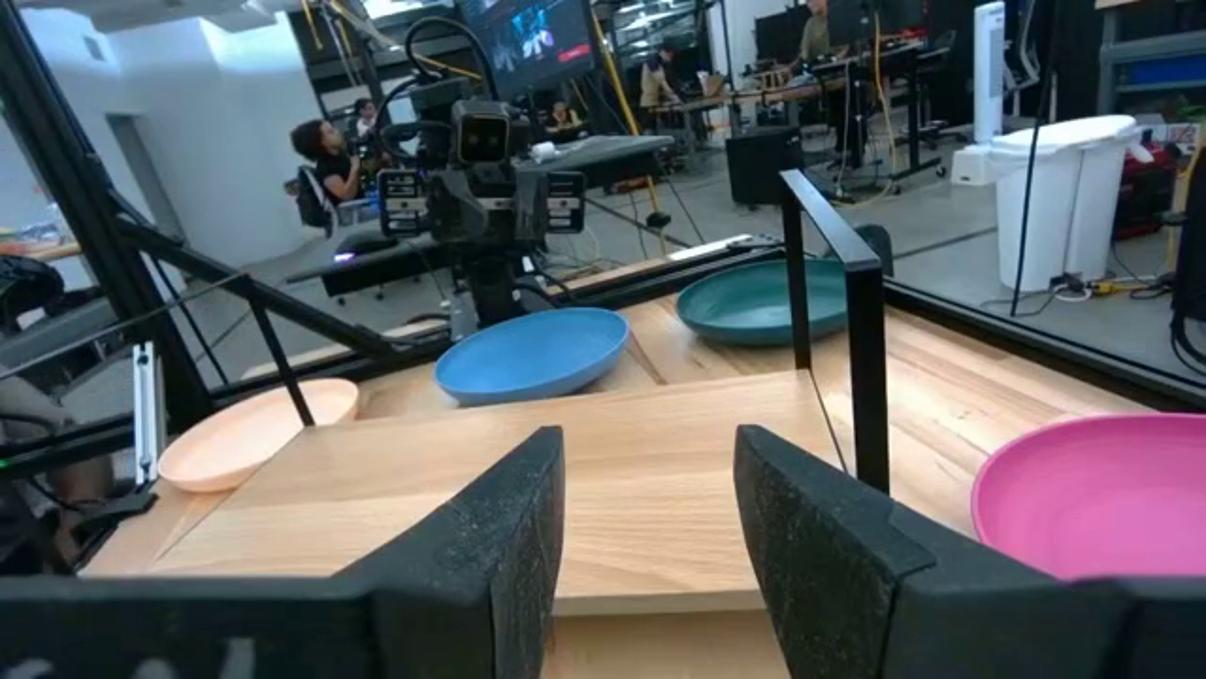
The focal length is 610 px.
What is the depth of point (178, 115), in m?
3.825
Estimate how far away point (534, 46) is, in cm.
118.3
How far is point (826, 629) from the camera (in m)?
0.074
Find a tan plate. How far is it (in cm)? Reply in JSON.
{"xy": [215, 455], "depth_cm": 59.2}
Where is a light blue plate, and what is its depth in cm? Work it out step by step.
Pixel: (547, 351)
Edges: (436, 370), (625, 343)
Apparent size = √((625 − 436)² + (370 − 343)²) = 191 px
Real size ≈ 18.5 cm
Distance = focal length × real size ÷ apparent size = 610 × 18.5 ÷ 191 = 59.1 cm
